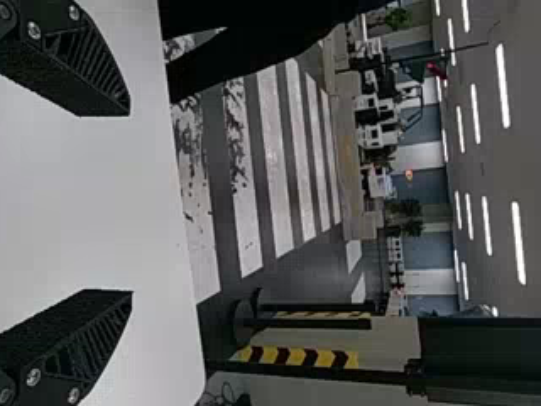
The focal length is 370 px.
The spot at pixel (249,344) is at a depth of 2.56 metres.
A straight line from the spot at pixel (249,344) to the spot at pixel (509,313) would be 6.03 metres long.
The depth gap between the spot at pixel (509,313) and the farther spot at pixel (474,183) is 2.25 metres.
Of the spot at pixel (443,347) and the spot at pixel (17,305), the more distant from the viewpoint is the spot at pixel (443,347).
